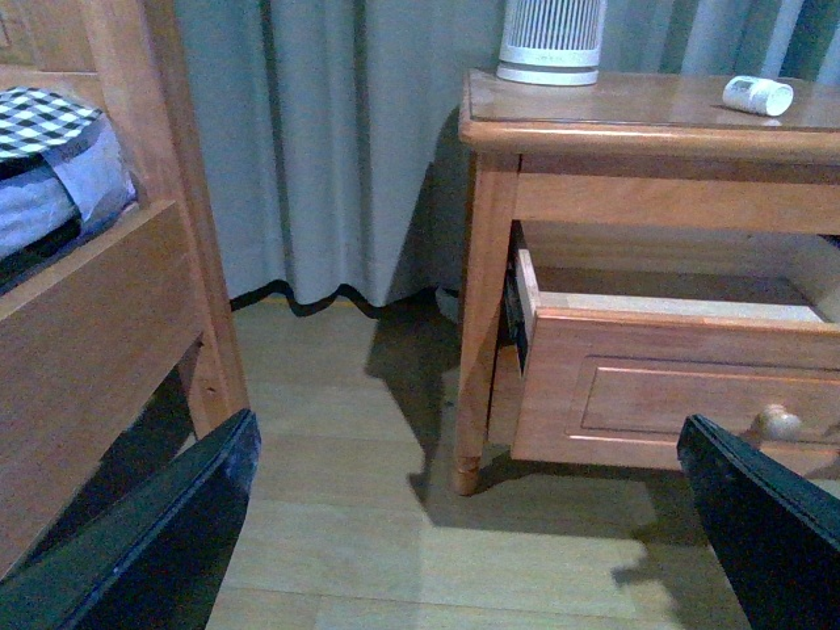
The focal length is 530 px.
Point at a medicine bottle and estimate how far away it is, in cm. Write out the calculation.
Pixel: (759, 95)
Edge pixels: (723, 90), (791, 101)
Size in pixels = sqrt((791 - 723)^2 + (101 - 90)^2) = 69 px
Real size ≈ 6.1 cm
Distance = focal length * real size / size in pixels = 530 * 6.1 / 69 = 46.9 cm
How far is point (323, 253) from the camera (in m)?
1.029
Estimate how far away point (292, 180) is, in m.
0.918
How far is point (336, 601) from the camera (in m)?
0.573
